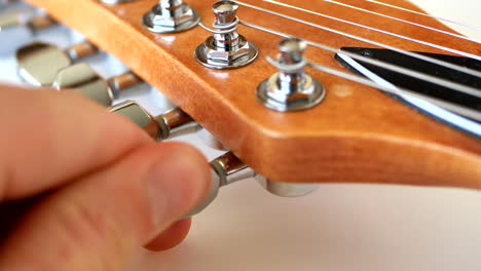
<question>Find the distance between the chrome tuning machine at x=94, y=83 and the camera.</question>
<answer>It's roughly 26.7 cm from the lens.</answer>
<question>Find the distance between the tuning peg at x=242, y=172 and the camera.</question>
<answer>It's roughly 23.2 cm from the lens.</answer>
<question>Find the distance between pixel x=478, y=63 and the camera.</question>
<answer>It's roughly 23.5 cm from the lens.</answer>
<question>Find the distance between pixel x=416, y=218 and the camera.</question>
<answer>It's roughly 25.4 cm from the lens.</answer>
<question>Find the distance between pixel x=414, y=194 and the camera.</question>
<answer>It's roughly 26.2 cm from the lens.</answer>
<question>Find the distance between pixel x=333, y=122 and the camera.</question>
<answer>It's roughly 21.8 cm from the lens.</answer>
